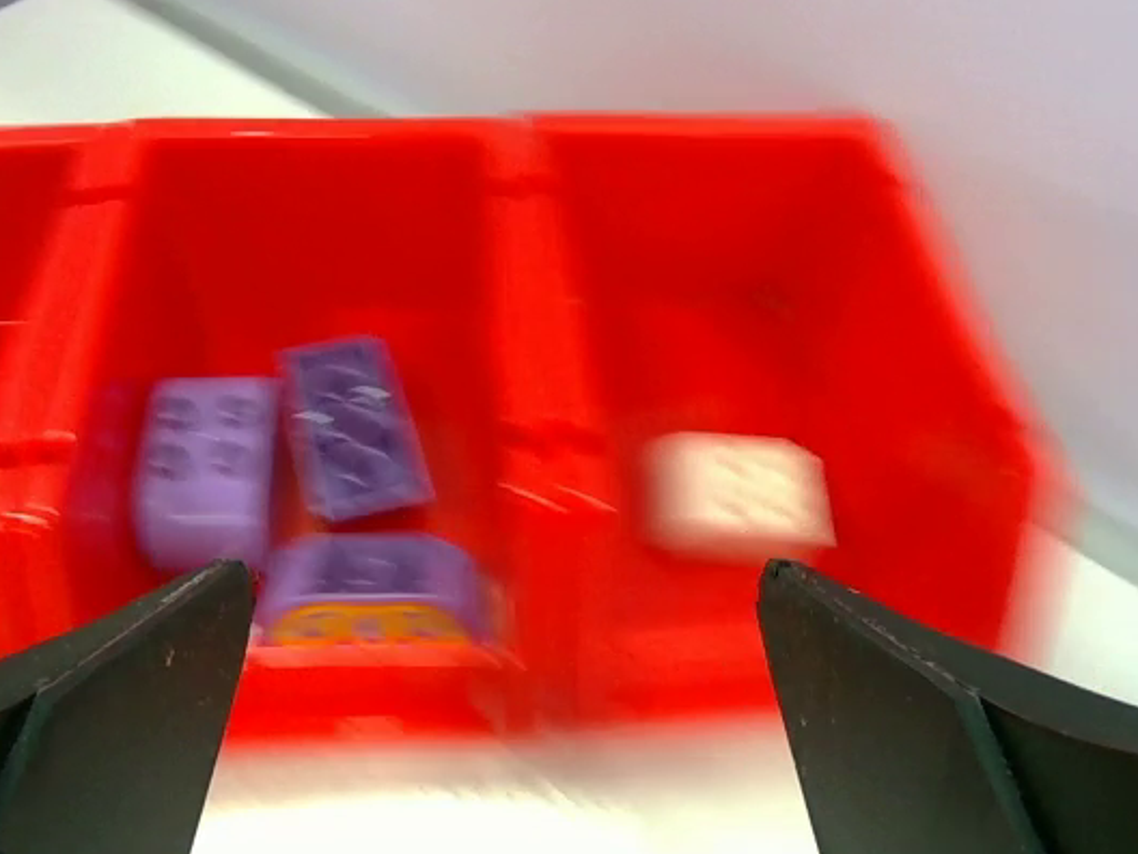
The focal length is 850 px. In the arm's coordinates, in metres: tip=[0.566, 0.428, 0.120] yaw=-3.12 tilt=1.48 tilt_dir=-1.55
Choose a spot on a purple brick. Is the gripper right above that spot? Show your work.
Purple brick: pixel (201, 486)
Where the gripper would land: (484, 731)
Error right in the picture ≈ -0.081 m
Error up in the picture ≈ 0.062 m
Picture right, in the arm's axes = (cos(yaw), sin(yaw)) = (cos(-3.12), sin(-3.12)) = (-1.000, -0.022)
Picture up, in the arm's axes = (-sin(yaw), cos(yaw)) = (0.022, -1.000)
Move = error right × picture right + error up × picture up = -0.081 × (-1.000, -0.022) + 0.062 × (0.022, -1.000) = (0.082, -0.060) m
Goal = tip + move = (0.566, 0.428) + (0.082, -0.060) = (0.648, 0.368) m
Distance to move = √(0.082² + (-0.060)²) = 0.102 m
Lined up (within 0.02 m)? 0.102 ≥ 0.02, so no
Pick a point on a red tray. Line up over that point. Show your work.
Red tray: pixel (595, 285)
Where the gripper would land: (484, 731)
Error right in the picture ≈ 0.038 m
Error up in the picture ≈ 0.166 m
Picture right, in the arm's axes = (cos(yaw), sin(yaw)) = (cos(-3.12), sin(-3.12)) = (-1.000, -0.022)
Picture up, in the arm's axes = (-sin(yaw), cos(yaw)) = (0.022, -1.000)
Move = error right × picture right + error up × picture up = 0.038 × (-1.000, -0.022) + 0.166 × (0.022, -1.000) = (-0.034, -0.167) m
Goal = tip + move = (0.566, 0.428) + (-0.034, -0.167) = (0.532, 0.261) m
Distance to move = √((-0.034)² + (-0.167)²) = 0.170 m
Already lined up (within 0.02 m)? 0.170 ≥ 0.02, so no
